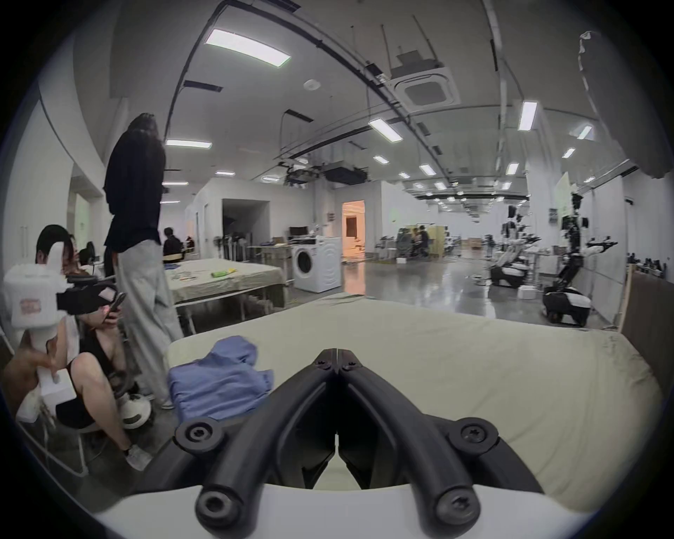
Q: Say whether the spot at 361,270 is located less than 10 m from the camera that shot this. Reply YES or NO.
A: YES
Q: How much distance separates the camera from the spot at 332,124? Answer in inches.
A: Roughly 240.6 in
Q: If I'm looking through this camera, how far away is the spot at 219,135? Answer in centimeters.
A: Roughly 563.3 cm
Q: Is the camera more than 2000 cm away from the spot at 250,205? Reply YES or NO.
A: NO
